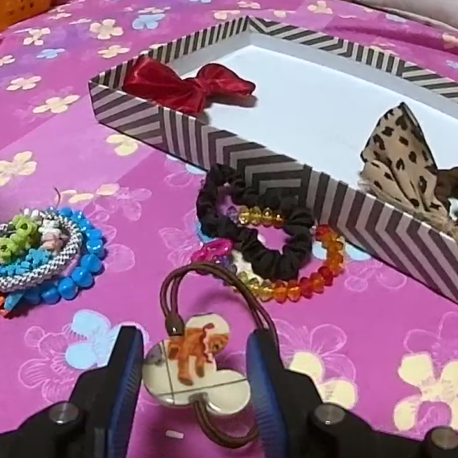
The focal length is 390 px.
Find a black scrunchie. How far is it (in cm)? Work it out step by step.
Location: (269, 264)
Opposite edges: (196, 201), (311, 252)
Size in the image = sqrt((311 - 196)^2 + (252 - 201)^2) = 126 px
True size: about 6.4 cm
Depth = focal length * true size / size in the image = 390 * 6.4 / 126 = 19.8 cm
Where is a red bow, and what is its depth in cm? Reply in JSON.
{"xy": [156, 82], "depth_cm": 28.7}
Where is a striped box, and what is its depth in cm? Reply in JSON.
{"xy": [372, 223], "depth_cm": 17.7}
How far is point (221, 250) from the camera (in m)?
0.187
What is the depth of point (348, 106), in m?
0.300
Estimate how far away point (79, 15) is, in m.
0.561
